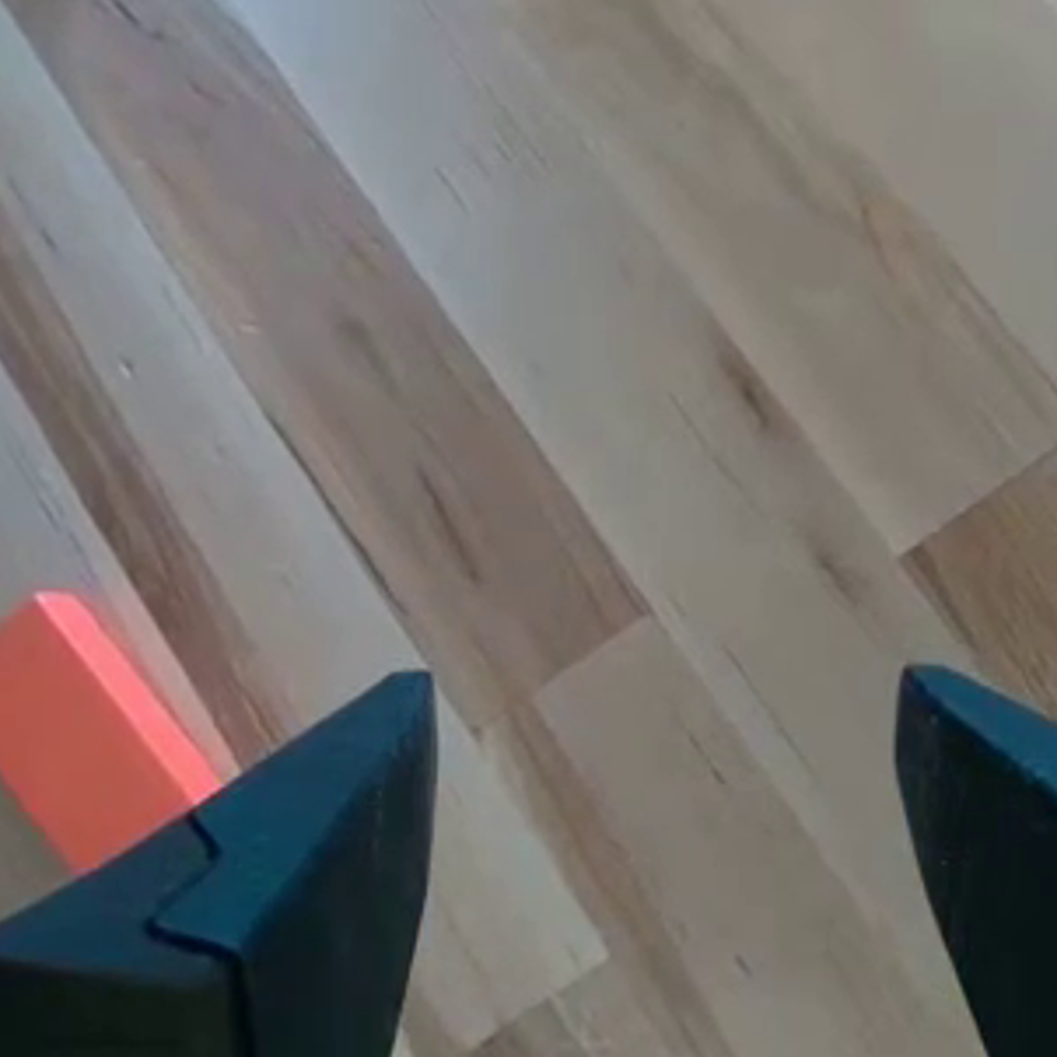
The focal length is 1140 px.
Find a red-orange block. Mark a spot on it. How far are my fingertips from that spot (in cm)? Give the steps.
Where the fingertips would meet: pixel (681, 712), depth ~ 10.9 cm
Red-orange block: pixel (96, 757), depth ~ 22.1 cm
Forward = object depth - fingertip depth = 22.1 - 10.9 = 11.2 cm
Right of the fingertips ~ -10.4 cm
Down from the fingertips ~ 2.8 cm
Straight-line distance = sqrt(forward**2 + right**2 + down**2) = sqrt(11.2**2 + (-10.4)**2 + 2.8**2) = 15.5 cm
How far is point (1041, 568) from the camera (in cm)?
22.0
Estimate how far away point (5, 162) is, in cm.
26.0
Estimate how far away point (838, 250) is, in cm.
23.2
